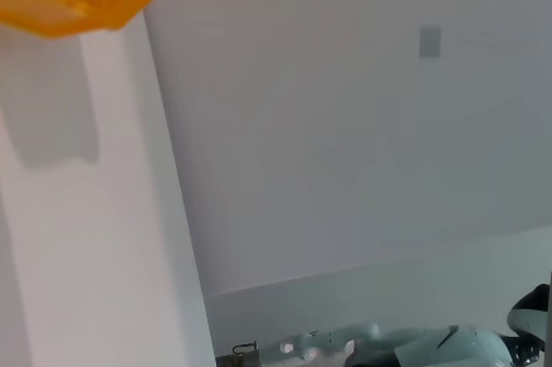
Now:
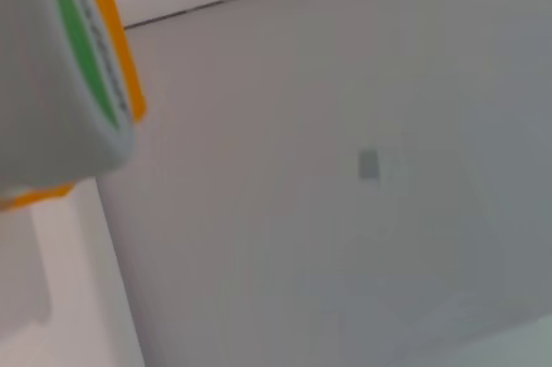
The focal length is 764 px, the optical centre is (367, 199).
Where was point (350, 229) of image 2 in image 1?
[402, 107]
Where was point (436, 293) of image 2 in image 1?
[484, 182]
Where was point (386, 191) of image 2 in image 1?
[444, 71]
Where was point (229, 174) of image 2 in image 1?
[284, 37]
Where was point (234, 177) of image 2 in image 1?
[289, 41]
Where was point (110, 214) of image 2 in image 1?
[161, 66]
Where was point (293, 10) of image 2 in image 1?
out of view
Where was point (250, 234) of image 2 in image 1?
[301, 102]
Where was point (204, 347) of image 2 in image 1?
[245, 210]
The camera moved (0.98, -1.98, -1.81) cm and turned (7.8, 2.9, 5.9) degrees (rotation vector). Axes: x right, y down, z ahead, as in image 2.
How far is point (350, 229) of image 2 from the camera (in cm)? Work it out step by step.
Match in image 1: (402, 107)
Lens distortion: small
Without the rotation = (402, 107) rotated by (-7.8, -2.9, -5.9) degrees = (359, 210)
Shift in y = 210 - 229 = -19 px
Pixels from centre = 210 - 199 = 11 px
Depth = (focal length * move down - pixels from centre * move ahead) / shift = (764 * (-1.98) - 11 * (-1.81)) / (-19) = (-1512.72 - (-19.91)) / (-19) = -1492.81 / (-19) = 78.6 cm
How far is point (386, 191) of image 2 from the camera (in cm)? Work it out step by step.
Match in image 1: (444, 71)
Lens distortion: small
Without the rotation = (444, 71) rotated by (-7.8, -2.9, -5.9) degrees = (396, 171)
Shift in y = 171 - 191 = -20 px
Pixels from centre = 171 - 199 = -28 px
Depth = (focal length * move down - pixels from centre * move ahead) / shift = (764 * (-1.98) - (-28) * (-1.81)) / (-20) = (-1512.72 - 50.68) / (-20) = -1563.4 / (-20) = 78.2 cm
